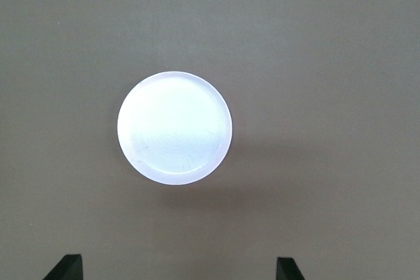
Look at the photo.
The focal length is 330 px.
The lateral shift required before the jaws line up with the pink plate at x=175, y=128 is 3 centimeters left.
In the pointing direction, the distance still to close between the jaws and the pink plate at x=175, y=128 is 39 centimeters.
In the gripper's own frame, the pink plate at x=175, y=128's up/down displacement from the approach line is 4 centimeters up.
